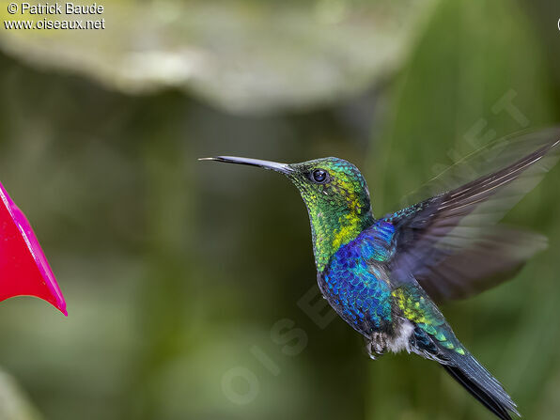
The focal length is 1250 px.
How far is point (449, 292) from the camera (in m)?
0.287
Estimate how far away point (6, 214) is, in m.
0.263
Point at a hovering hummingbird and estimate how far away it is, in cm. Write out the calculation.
Location: (423, 249)
Opposite edges: (318, 272), (544, 238)
Size in the image = √((544 − 318)² + (272 − 238)²) = 229 px
True size ≈ 4.9 cm
Distance from the camera = focal length × true size ÷ size in the image = 1250 × 4.9 ÷ 229 = 26.7 cm
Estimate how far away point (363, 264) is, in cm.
26.3
